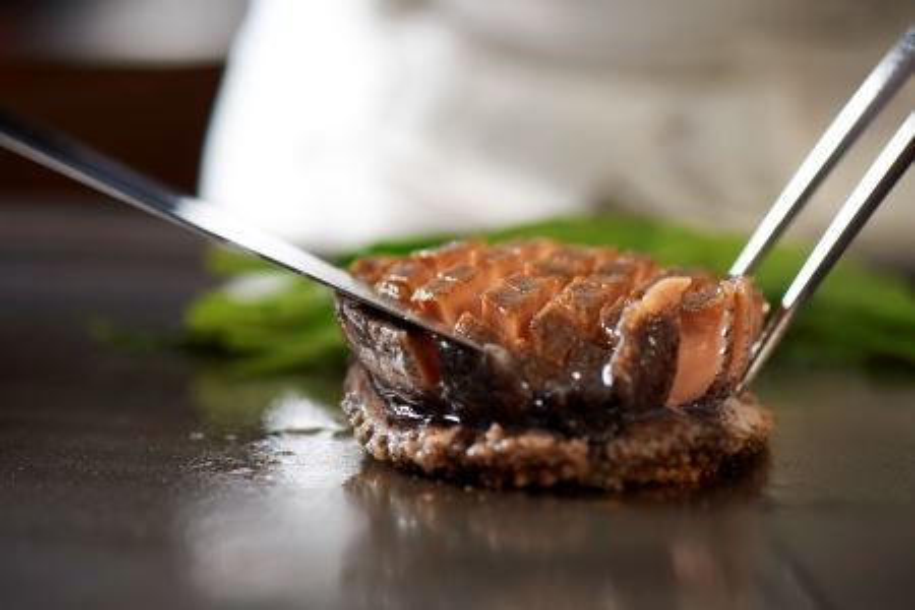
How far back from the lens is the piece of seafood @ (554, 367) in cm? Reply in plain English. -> It's about 39.4 centimeters away.
